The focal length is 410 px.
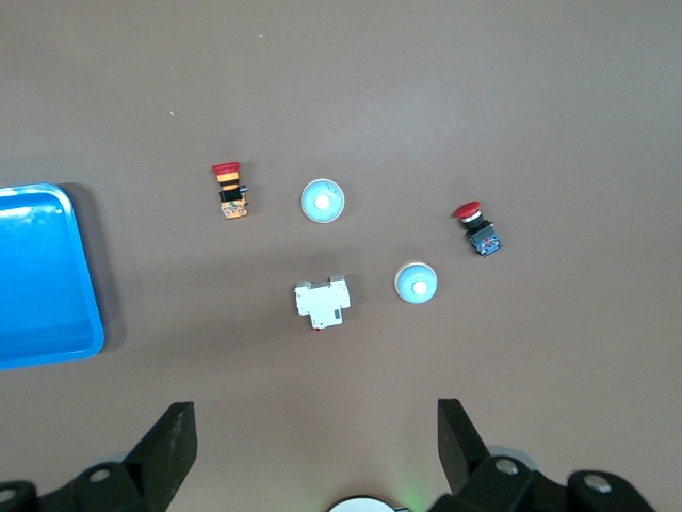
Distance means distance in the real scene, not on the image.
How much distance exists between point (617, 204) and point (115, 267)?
2.539 ft

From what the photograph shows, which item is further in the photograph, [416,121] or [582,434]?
[582,434]

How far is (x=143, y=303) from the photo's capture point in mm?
638

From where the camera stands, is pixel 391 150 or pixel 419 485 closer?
pixel 391 150

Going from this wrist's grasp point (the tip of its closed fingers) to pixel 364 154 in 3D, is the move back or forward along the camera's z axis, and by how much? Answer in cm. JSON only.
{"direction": "forward", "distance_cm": 44.2}

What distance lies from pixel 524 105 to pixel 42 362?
0.812m

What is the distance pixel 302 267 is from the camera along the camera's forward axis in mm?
634

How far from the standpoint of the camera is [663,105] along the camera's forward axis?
601 mm

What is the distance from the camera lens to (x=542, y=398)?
68.4 cm

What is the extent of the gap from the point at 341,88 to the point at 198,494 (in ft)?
2.307

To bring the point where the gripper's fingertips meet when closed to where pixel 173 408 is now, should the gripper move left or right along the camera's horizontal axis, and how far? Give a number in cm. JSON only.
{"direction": "left", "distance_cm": 4.8}

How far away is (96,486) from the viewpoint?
0.325 ft

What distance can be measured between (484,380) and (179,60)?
0.673 metres

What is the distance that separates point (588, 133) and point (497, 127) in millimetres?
139

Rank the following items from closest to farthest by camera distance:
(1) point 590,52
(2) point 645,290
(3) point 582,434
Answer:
(1) point 590,52 < (2) point 645,290 < (3) point 582,434

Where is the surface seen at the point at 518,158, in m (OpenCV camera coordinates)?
(0.260, -0.148, 0.611)

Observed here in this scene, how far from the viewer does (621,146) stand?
61.1cm

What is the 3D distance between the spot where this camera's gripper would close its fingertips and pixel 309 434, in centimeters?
57.5

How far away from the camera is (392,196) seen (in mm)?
618

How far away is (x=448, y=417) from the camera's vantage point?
13.4 cm

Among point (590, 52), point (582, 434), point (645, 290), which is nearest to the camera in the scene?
point (590, 52)

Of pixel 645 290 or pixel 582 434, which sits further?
pixel 582 434

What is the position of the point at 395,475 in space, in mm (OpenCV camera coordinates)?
(90, 374, 704)

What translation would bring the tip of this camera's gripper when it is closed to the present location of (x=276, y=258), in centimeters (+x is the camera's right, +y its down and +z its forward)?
(-9.1, -5.8, 46.7)

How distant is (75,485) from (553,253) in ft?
2.196

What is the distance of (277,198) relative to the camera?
24.19 inches

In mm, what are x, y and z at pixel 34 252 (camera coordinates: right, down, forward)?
(-466, -8, 616)
